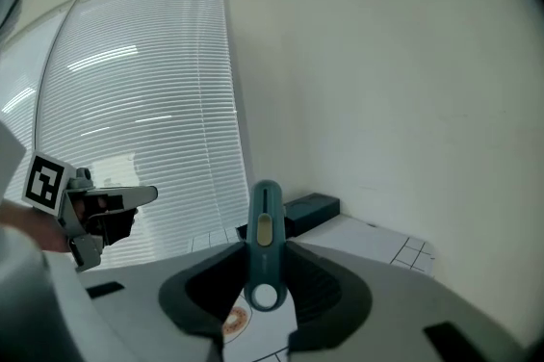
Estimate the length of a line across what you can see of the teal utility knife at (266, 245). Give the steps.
True size: about 2.7 cm
Opposite edges: (247, 245), (284, 245)
Size in pixels = 284 - 247 = 37 px
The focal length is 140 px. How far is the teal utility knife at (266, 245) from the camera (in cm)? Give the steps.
Depth = focal length * true size / size in pixels = 140 * 2.7 / 37 = 10.2 cm
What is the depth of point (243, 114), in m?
0.607
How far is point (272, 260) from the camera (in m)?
0.096
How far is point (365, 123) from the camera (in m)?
0.389
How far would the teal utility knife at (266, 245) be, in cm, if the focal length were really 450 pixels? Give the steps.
Depth = focal length * true size / size in pixels = 450 * 2.7 / 37 = 32.8 cm
